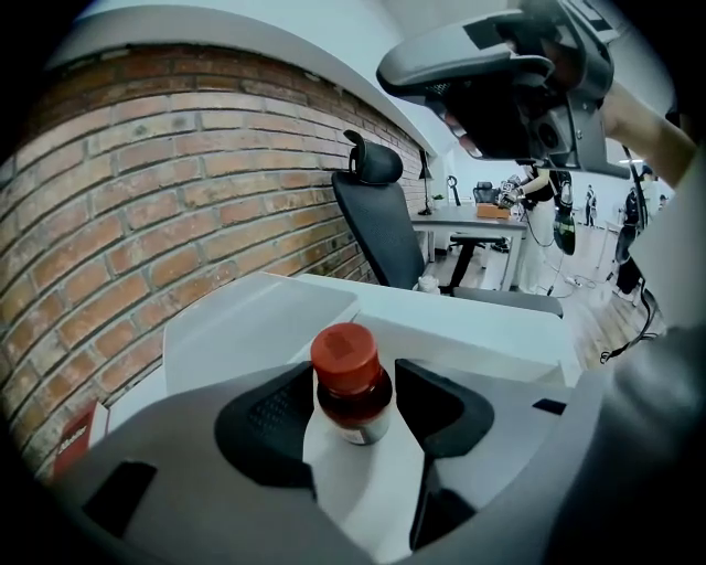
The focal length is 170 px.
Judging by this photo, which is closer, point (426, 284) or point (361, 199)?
point (361, 199)

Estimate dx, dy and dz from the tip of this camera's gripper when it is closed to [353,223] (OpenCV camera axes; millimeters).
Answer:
(-9, -194, 272)

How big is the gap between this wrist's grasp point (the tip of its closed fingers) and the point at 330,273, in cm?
50.2

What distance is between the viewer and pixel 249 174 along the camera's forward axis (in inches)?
12.34

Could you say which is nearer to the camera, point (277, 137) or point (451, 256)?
point (277, 137)

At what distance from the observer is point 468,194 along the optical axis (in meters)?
2.841

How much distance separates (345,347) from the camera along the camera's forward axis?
9.5cm

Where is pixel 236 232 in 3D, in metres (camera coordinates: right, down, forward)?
(-0.262, -0.112, 0.318)

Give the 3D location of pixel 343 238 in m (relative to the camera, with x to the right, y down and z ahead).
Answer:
(-0.040, -0.169, 0.631)

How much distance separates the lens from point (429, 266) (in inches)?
79.97

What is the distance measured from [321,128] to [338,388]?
27.62 inches

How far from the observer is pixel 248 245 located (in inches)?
13.68

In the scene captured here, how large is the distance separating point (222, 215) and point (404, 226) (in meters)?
0.585

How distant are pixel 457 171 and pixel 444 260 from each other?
221.8 centimetres

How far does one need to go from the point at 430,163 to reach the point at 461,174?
1578 millimetres

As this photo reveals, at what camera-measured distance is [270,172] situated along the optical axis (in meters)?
0.354

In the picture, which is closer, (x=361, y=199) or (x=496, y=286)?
(x=361, y=199)

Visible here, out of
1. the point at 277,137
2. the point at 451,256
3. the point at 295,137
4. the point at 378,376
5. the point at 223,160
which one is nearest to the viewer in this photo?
the point at 378,376

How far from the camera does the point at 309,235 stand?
49.4 centimetres

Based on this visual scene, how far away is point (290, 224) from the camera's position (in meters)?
0.434

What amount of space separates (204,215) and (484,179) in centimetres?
413.7

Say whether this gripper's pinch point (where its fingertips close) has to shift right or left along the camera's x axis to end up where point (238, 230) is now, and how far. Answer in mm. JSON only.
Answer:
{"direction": "left", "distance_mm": 267}

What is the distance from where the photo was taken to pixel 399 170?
0.583m

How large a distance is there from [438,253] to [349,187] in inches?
90.50

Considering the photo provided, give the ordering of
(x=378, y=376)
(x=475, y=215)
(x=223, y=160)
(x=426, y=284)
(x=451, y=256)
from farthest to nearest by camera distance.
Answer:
(x=451, y=256)
(x=475, y=215)
(x=426, y=284)
(x=223, y=160)
(x=378, y=376)

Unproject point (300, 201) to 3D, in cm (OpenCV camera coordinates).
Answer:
(-15.6, -23.7, 44.6)
